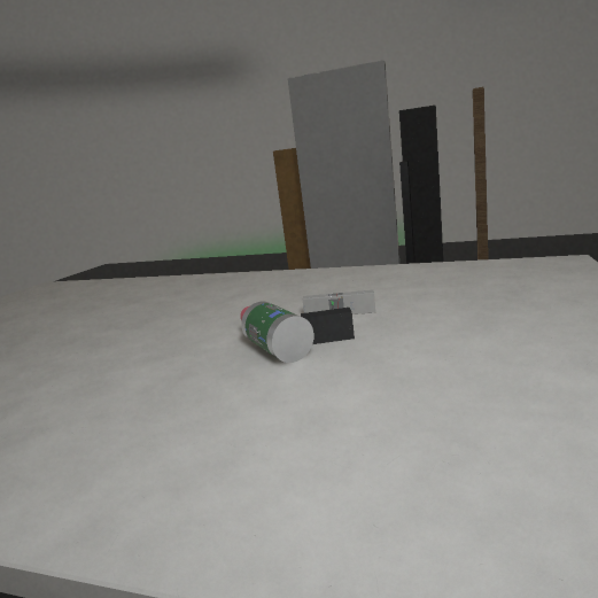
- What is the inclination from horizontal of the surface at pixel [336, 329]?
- about 90 degrees
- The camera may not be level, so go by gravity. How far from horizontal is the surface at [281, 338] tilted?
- about 90 degrees
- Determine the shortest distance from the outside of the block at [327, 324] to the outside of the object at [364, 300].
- about 82 mm
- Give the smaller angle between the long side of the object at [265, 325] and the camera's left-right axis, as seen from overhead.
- about 60 degrees
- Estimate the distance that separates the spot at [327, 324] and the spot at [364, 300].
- about 123 mm
